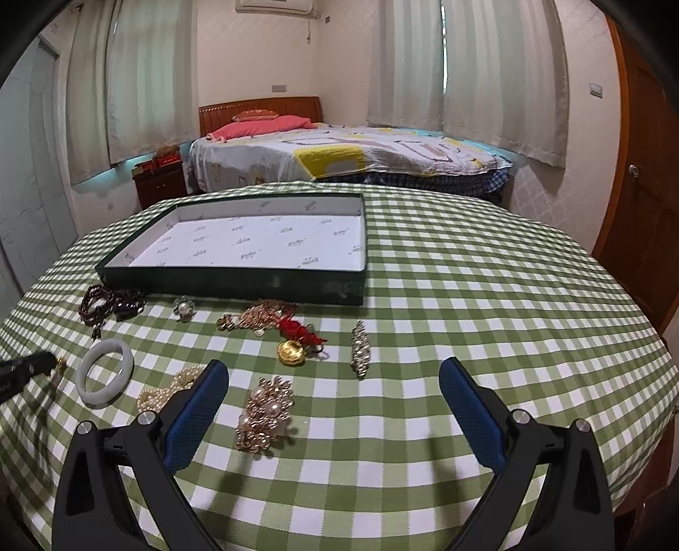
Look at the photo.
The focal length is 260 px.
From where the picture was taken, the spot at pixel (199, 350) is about 17.8 cm away.
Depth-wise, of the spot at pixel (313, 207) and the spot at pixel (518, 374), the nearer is the spot at pixel (518, 374).
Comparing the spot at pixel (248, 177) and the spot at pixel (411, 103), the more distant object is the spot at pixel (411, 103).
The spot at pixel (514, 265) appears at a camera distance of 27.1 cm.
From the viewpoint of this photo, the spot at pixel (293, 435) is 12.9 cm away.
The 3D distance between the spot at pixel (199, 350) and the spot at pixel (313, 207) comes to 27.0 cm.
